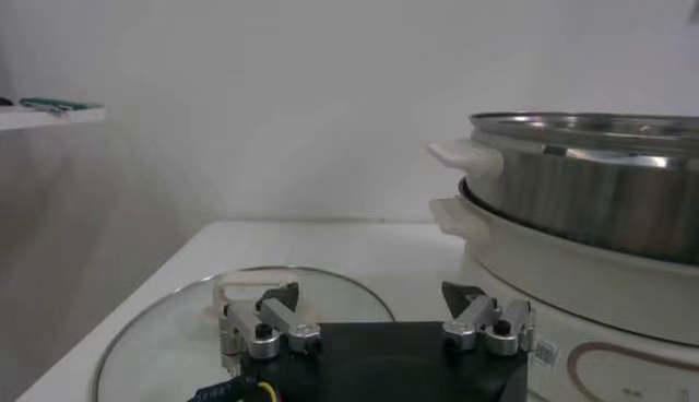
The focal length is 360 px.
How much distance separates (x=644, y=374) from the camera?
22.9cm

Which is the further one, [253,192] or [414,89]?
[253,192]

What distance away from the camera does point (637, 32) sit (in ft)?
1.915

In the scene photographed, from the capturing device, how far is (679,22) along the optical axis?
1.898 ft

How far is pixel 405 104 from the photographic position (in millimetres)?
626

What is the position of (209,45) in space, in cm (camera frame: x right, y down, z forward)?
(-24.2, -26.7, 59.9)

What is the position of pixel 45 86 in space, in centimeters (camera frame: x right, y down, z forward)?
(-53.9, -20.6, 62.2)

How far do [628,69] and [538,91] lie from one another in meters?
0.150

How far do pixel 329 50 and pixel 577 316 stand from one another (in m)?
0.524

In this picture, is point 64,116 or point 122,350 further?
point 64,116

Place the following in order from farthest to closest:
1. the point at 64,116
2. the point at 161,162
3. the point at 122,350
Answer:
the point at 161,162
the point at 64,116
the point at 122,350

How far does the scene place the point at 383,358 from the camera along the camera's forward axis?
0.149 meters

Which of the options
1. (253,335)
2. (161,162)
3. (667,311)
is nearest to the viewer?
(253,335)

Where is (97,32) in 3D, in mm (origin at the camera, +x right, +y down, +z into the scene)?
(-427, -288, 594)

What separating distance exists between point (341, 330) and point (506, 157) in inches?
7.19

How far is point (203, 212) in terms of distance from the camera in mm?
693

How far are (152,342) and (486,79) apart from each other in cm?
61.0

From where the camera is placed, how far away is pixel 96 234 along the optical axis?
709 mm

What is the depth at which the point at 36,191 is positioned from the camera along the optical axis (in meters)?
0.682

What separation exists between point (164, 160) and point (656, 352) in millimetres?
717

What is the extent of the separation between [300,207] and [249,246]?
0.142m

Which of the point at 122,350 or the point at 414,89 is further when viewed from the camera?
the point at 414,89

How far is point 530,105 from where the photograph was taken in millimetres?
623
